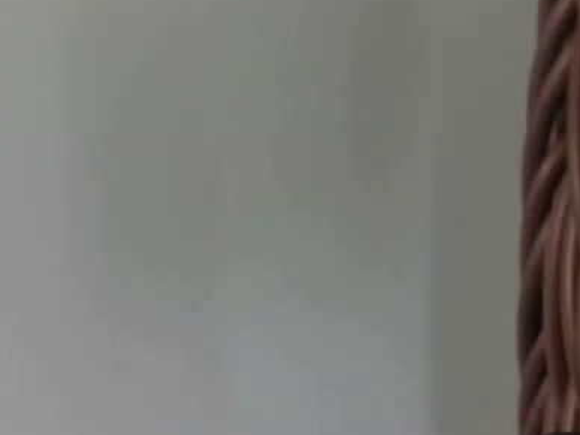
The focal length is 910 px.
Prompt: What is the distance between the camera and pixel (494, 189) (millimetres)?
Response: Pixel (494, 189) sits about 237 mm away.

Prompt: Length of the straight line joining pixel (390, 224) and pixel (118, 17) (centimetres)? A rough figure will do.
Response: About 8 cm apart.

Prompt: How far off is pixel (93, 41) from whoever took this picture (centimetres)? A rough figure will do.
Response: Roughly 19 cm.

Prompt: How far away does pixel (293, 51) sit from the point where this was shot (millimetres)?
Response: Approximately 210 mm.

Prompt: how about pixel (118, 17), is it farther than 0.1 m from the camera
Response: Yes

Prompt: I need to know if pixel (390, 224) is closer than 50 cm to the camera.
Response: Yes

